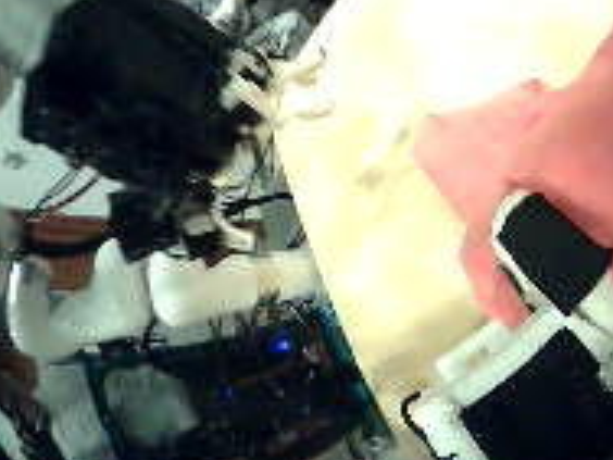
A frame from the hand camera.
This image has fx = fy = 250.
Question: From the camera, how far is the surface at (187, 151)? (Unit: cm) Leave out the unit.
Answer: 15.1

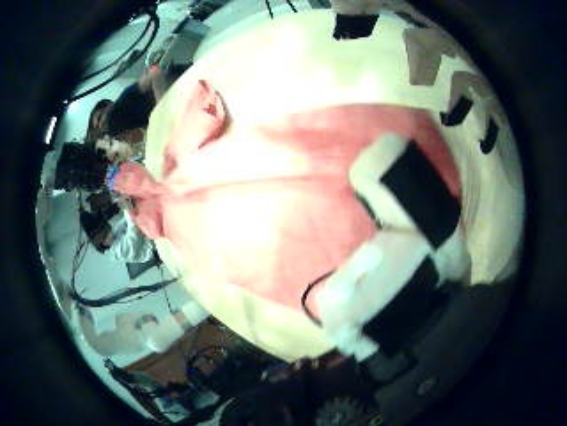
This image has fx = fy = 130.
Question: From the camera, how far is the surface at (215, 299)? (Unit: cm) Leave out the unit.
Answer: 30.0

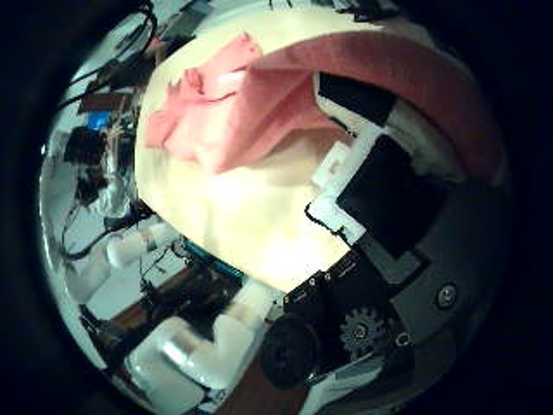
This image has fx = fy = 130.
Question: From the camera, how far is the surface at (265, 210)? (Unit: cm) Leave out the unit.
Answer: 26.0

